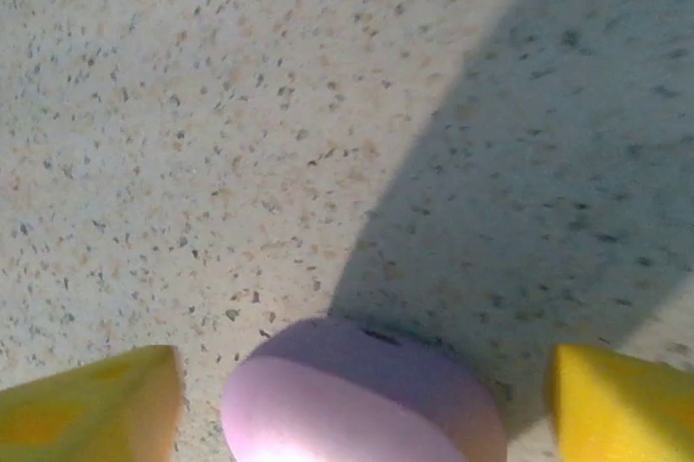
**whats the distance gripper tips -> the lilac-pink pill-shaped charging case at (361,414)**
approx 0.7 cm

